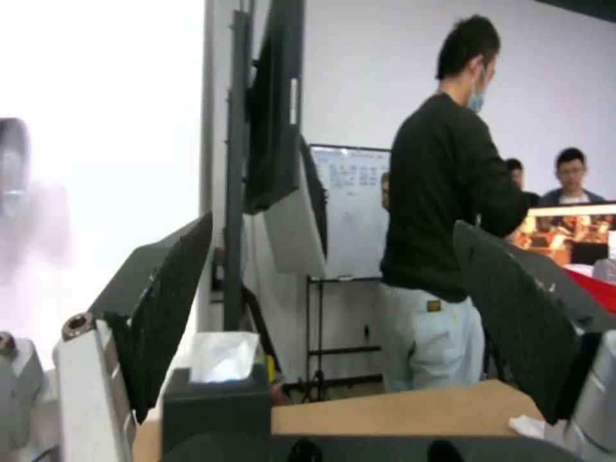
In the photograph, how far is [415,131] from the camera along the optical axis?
118.0cm

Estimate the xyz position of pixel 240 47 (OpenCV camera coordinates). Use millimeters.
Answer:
(-181, -387, 863)

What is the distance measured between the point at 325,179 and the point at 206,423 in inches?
90.83

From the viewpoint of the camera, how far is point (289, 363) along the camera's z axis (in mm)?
2946

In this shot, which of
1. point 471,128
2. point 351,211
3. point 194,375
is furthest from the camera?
point 351,211

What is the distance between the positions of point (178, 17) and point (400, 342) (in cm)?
108.4

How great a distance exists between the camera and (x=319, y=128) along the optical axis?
9.438 ft

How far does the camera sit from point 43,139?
0.648 metres

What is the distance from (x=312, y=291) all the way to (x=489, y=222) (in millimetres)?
1999

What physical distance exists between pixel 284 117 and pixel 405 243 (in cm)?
68.1

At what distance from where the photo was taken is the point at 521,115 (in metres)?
3.306

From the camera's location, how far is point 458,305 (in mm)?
1134

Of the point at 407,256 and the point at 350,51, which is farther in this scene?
the point at 350,51

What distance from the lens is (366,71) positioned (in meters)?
2.997

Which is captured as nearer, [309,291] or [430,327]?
[430,327]

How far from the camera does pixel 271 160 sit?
804 mm

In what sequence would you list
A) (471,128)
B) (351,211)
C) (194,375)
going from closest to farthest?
(194,375)
(471,128)
(351,211)

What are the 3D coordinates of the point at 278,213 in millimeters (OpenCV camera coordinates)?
(-176, -90, 1960)

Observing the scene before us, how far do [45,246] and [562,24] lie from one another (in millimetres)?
4737

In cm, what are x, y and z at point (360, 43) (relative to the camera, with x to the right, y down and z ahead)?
(52.9, -137.4, 298.9)

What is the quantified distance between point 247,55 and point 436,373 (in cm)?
103.1

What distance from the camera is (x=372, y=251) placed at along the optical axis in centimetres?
284.1

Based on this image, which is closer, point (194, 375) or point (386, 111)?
point (194, 375)
